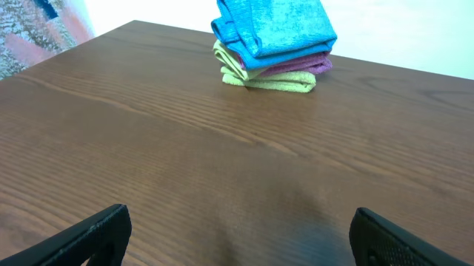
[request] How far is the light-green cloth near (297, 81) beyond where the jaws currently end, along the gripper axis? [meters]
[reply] 0.346m.
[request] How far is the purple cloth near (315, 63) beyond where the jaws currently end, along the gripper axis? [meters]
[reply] 0.346m.
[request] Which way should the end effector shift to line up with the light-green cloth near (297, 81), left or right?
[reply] Right.
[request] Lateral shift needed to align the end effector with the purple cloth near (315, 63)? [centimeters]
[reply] 12.8cm to the right.
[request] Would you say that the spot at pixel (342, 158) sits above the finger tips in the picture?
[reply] Yes.
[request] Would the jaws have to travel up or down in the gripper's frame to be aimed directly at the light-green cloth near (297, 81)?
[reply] Down.
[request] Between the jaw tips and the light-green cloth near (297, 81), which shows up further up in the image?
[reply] The light-green cloth near (297, 81).
